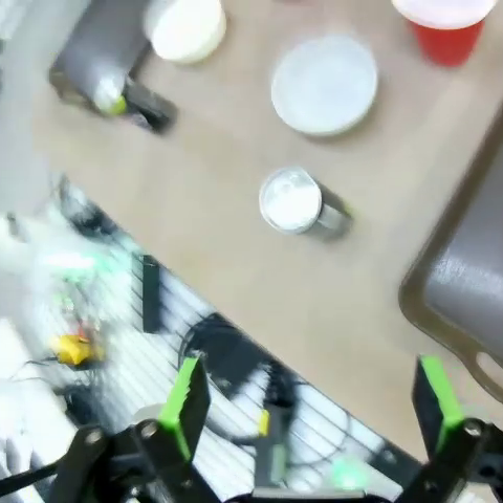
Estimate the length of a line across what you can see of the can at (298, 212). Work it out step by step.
Actual span ≈ 5.0 cm
Opposite edges: (283, 233), (322, 184)
Span in pixels = sqrt((322 - 283)^2 + (233 - 184)^2) = 63 px
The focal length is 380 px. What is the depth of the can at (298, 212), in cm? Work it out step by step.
Distance from the camera = focal length * actual span / span in pixels = 380 * 5.0 / 63 = 30.2 cm
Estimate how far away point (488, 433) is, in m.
0.091
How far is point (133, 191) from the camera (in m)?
0.513
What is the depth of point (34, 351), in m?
0.766
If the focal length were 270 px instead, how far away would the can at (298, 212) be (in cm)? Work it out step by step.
Distance from the camera = focal length * actual span / span in pixels = 270 * 5.0 / 63 = 21.4 cm
